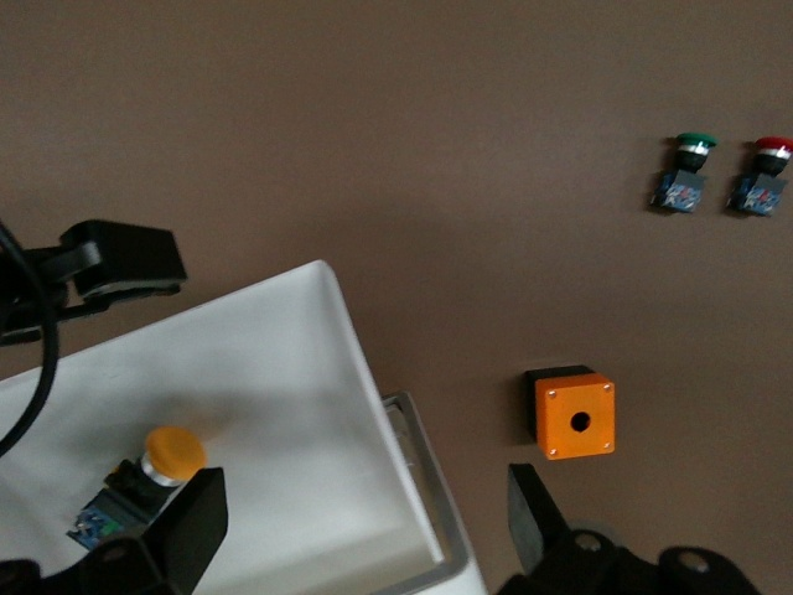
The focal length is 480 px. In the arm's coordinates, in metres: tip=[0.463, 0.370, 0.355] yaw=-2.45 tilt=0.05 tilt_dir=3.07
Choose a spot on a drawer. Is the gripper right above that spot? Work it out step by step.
Drawer: pixel (286, 373)
Going straight down, the gripper lands at: (370, 374)
Error right in the image ~ -0.053 m
Error up in the image ~ -0.008 m
Image right, in the arm's axes = (cos(yaw), sin(yaw)) = (cos(-2.45), sin(-2.45)) = (-0.770, -0.638)
Image up, in the arm's axes = (-sin(yaw), cos(yaw)) = (0.638, -0.770)
Move = error right * image right + error up * image up = -0.053 * (-0.770, -0.638) + (-0.008) * (0.638, -0.770) = (0.036, 0.040) m
Goal = tip + move = (0.463, 0.370) + (0.036, 0.040) = (0.499, 0.410) m
Distance to move = sqrt(0.036**2 + 0.040**2) = 0.054 m
Lined up (within 0.02 m)? 0.054 >= 0.02, so no
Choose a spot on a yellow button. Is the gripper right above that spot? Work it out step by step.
Yellow button: pixel (171, 453)
Going straight down, the gripper lands at: (370, 374)
Error right in the image ~ -0.119 m
Error up in the image ~ -0.048 m
Image right, in the arm's axes = (cos(yaw), sin(yaw)) = (cos(-2.45), sin(-2.45)) = (-0.770, -0.638)
Image up, in the arm's axes = (-sin(yaw), cos(yaw)) = (0.638, -0.770)
Move = error right * image right + error up * image up = -0.119 * (-0.770, -0.638) + (-0.048) * (0.638, -0.770) = (0.061, 0.113) m
Goal = tip + move = (0.463, 0.370) + (0.061, 0.113) = (0.524, 0.483) m
Distance to move = sqrt(0.061**2 + 0.113**2) = 0.128 m
Lined up (within 0.02 m)? 0.128 >= 0.02, so no
